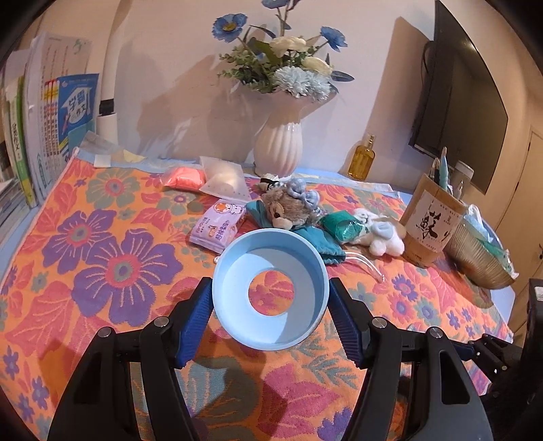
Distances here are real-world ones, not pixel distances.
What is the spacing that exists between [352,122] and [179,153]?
0.43 m

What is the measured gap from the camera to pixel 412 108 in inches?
18.04

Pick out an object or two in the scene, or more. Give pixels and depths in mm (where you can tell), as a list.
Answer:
- orange packet (185, 176): 281 mm
- purple tissue pack (217, 226): 215 mm
- flowered cloth (112, 258): 165 mm
- white plush toy (380, 234): 252 mm
- plush bear (288, 205): 220 mm
- light blue bowl-shaped ring (270, 288)

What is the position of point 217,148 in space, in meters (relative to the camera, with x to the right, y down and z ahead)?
(-0.117, -0.176, 0.438)

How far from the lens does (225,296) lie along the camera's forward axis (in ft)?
0.36

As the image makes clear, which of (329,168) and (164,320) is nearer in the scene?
(164,320)

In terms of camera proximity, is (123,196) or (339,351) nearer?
(339,351)

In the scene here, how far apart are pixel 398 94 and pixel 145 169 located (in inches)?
26.07

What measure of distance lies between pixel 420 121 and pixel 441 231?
36.6cm

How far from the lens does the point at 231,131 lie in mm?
423

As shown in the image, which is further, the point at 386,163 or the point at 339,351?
the point at 386,163

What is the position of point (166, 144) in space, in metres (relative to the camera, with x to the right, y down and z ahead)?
(-0.229, -0.182, 0.399)

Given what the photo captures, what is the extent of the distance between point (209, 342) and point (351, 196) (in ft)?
1.23

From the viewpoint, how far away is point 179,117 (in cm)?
37.3

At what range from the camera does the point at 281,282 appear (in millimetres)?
198

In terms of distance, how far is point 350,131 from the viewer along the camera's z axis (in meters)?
0.48

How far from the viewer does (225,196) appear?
0.892ft

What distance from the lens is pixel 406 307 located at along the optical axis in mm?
194
